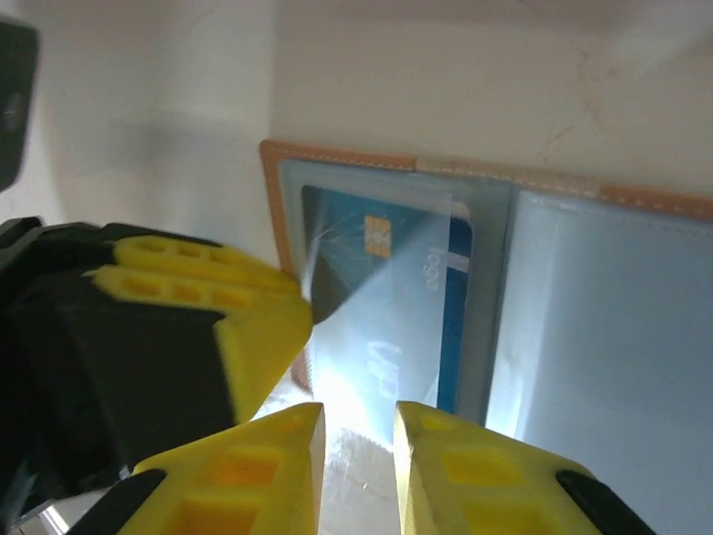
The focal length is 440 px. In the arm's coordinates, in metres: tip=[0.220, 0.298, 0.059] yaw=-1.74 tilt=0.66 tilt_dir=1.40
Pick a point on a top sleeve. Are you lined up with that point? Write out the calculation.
Top sleeve: at (384, 301)
Going straight down, the gripper lands at: (439, 346)
Error right in the picture ≈ -0.018 m
Error up in the picture ≈ 0.007 m
Picture right, in the arm's axes = (cos(yaw), sin(yaw)) = (cos(-1.74), sin(-1.74)) = (-0.168, -0.986)
Picture up, in the arm's axes = (-sin(yaw), cos(yaw)) = (0.986, -0.168)
Move = error right × picture right + error up × picture up = -0.018 × (-0.168, -0.986) + 0.007 × (0.986, -0.168) = (0.010, 0.017) m
Target = tip + move = (0.220, 0.298) + (0.010, 0.017) = (0.230, 0.315) m
Distance to move = √(0.010² + 0.017²) = 0.01972 m
Lined up (within 0.02 m)? 0.01972 < 0.02, so yes
